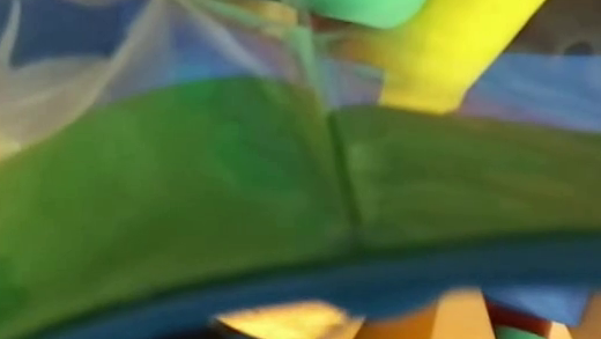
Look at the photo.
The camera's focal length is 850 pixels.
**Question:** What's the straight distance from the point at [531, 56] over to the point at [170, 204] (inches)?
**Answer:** ~7 in

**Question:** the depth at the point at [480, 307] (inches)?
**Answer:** It's roughly 12 in from the lens.

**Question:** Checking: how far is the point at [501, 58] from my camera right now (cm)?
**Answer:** 24 cm, roughly.

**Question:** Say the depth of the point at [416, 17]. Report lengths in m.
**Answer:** Roughly 0.21 m from the viewpoint.

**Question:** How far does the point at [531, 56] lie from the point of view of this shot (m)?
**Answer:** Around 0.24 m.

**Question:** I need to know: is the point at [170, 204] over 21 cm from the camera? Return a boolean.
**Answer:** False

